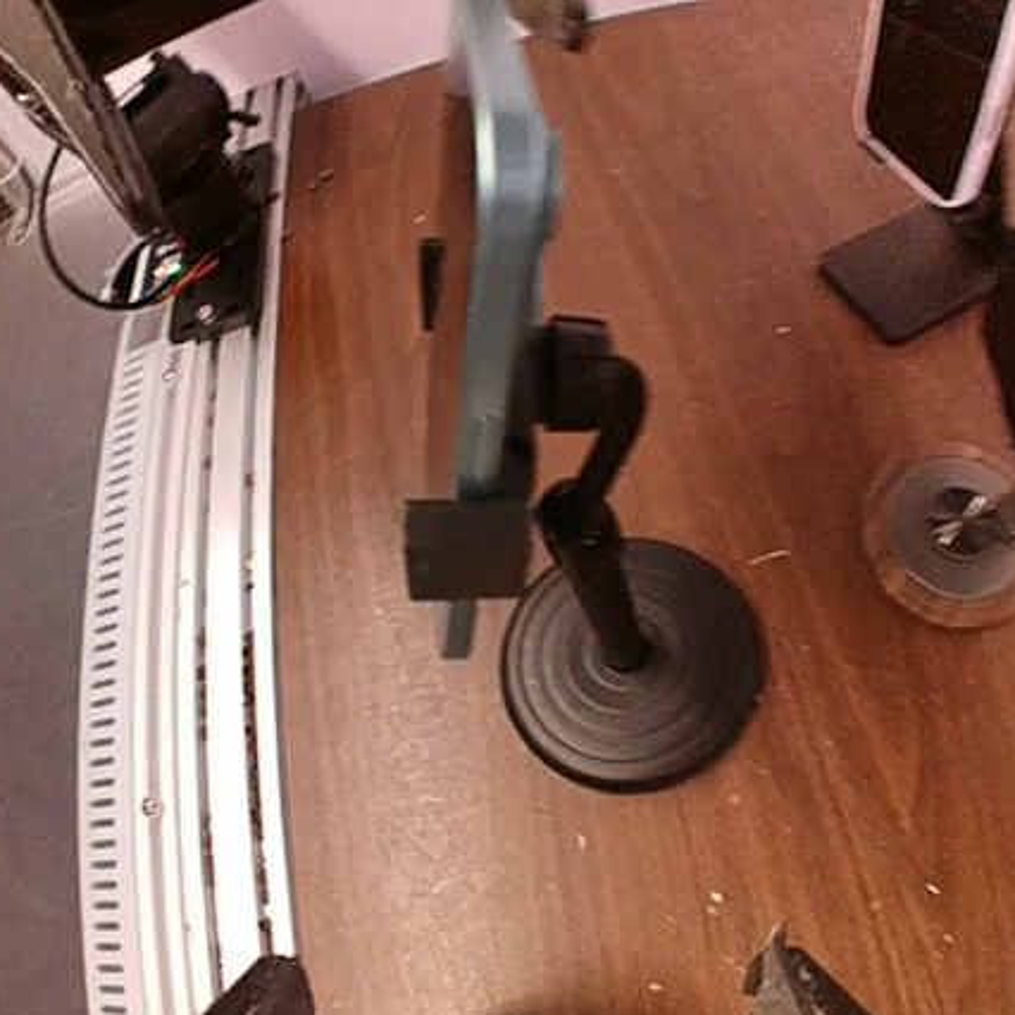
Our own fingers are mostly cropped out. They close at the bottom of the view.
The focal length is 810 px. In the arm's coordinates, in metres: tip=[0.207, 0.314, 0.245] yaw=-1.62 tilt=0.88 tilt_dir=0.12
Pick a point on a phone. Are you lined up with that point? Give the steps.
Phone: pixel (942, 67)
Spot straight below the gripper: (645, 944)
Gap right in the picture ≈ 0.168 m
Gap up in the picture ≈ 0.309 m
Picture right, in the arm's axes = (cos(yaw), sin(yaw)) = (cos(-1.62), sin(-1.62)) = (-0.049, -0.999)
Picture up, in the arm's axes = (-sin(yaw), cos(yaw)) = (0.999, -0.049)
Move = gap right * picture right + gap up * picture up = 0.168 * (-0.049, -0.999) + 0.309 * (0.999, -0.049) = (0.300, -0.183) m
Target = tip + move = (0.207, 0.314) + (0.300, -0.183) = (0.507, 0.131) m
Length of the move = sqrt(0.300^2 + (-0.183)^2) = 0.351 m
Lined up (within 0.02 m)? 0.351 >= 0.02, so no
